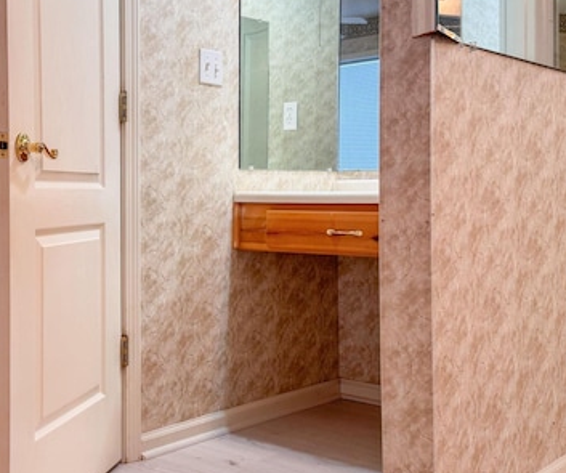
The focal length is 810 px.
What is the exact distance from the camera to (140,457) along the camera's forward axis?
2.31 meters

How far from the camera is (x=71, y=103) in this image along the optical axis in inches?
75.2

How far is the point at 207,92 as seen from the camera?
2557 millimetres

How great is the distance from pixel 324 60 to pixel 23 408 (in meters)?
1.84

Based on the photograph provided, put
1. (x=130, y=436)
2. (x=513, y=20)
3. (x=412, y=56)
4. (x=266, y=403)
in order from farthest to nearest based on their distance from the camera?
(x=266, y=403)
(x=130, y=436)
(x=513, y=20)
(x=412, y=56)

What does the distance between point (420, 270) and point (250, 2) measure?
1454mm

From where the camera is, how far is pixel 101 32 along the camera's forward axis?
211cm

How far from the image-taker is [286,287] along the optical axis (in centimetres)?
287

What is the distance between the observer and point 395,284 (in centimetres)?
166

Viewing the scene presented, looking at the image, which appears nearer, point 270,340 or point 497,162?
point 497,162

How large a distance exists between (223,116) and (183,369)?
82cm

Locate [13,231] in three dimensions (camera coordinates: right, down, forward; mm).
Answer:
(-548, -10, 1623)

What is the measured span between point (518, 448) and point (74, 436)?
3.45ft

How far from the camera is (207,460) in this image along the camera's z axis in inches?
91.5

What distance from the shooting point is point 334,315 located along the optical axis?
309 centimetres

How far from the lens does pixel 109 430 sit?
2181mm

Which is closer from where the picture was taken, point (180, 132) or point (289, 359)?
point (180, 132)

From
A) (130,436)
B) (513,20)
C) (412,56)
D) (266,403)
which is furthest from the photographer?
(266,403)

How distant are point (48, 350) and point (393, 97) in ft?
3.07

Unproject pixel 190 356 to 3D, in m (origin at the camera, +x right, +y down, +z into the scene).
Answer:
(-0.29, 0.37, 2.50)

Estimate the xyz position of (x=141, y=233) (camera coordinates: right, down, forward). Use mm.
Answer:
(-408, -9, 2324)

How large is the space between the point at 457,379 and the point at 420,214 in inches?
14.1
